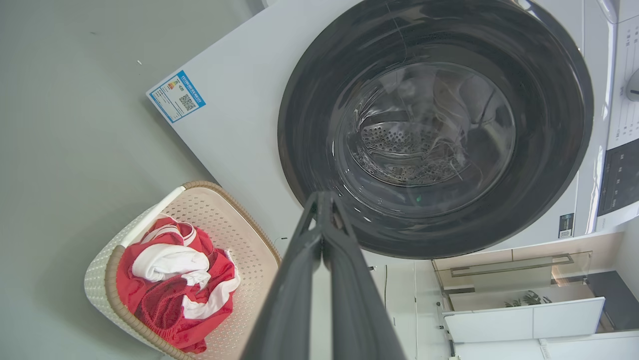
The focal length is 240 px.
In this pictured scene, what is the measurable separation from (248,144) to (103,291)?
1.039 feet

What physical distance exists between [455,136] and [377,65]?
193 mm

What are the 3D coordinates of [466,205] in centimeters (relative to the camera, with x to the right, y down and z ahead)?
(28.3, 2.6, 46.9)

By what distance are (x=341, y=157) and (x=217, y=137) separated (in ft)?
0.824

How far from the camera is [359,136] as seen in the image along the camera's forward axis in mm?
474

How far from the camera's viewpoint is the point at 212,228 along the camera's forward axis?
19.46 inches

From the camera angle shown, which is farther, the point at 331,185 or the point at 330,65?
the point at 331,185

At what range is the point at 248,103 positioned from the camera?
1.416 ft

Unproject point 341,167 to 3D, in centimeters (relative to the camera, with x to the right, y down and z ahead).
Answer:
(4.2, -5.0, 48.5)

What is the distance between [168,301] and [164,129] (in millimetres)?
351

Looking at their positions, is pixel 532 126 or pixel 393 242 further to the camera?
pixel 393 242

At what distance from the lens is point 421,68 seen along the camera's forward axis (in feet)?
1.176

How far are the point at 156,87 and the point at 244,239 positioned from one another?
33.9 cm

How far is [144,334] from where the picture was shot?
11.17 inches

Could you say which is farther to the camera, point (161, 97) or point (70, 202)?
point (161, 97)

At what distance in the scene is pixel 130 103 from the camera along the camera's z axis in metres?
0.466

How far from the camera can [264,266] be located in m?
0.520

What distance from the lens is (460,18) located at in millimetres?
289

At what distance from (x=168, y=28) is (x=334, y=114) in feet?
1.699

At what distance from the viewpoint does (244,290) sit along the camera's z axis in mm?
526

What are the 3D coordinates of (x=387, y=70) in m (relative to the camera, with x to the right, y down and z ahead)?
(0.102, -0.185, 0.367)
